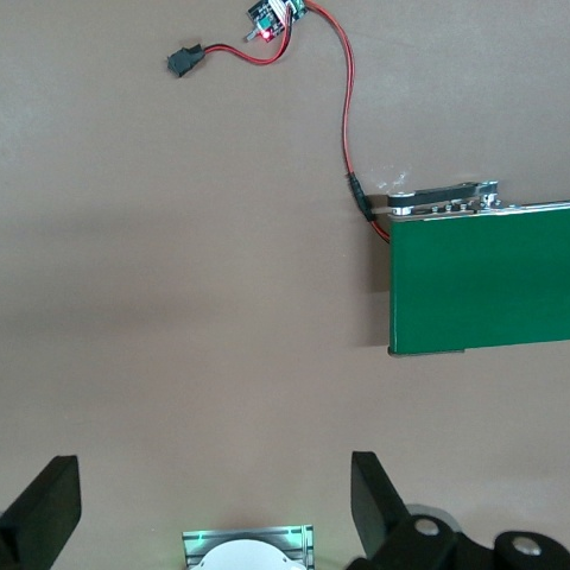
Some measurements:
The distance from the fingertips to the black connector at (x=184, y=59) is 42.5 cm.
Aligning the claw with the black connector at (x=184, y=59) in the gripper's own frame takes 5.4 cm to the left and 26.9 cm up.
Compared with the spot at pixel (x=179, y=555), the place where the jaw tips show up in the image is higher.
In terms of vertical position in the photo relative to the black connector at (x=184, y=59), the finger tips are further down.
